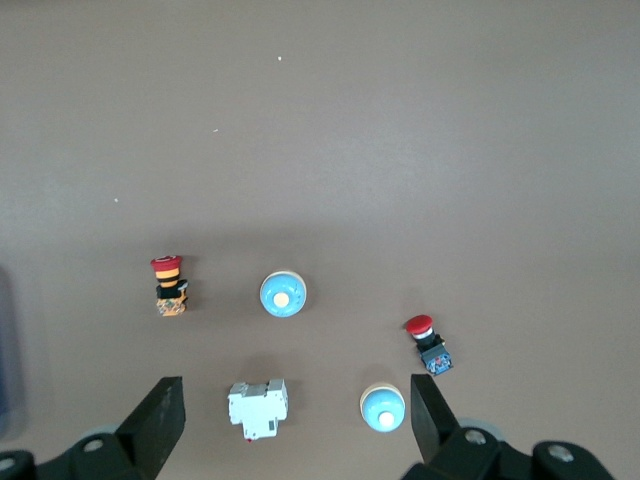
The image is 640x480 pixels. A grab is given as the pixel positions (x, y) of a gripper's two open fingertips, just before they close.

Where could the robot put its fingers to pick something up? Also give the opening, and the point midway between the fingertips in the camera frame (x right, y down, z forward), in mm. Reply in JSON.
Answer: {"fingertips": [[228, 390], [290, 385]], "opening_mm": 89, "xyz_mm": [-90, 209, 552]}

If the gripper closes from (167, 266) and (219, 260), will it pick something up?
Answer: No

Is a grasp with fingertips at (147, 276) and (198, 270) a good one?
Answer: Yes

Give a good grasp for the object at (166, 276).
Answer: [[153, 285], [195, 282]]

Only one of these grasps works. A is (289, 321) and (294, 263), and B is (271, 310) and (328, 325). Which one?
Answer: A

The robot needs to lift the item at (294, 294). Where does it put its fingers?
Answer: [[255, 282], [311, 301]]

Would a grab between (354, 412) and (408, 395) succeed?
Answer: Yes

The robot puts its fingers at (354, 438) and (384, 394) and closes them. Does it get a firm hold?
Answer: No

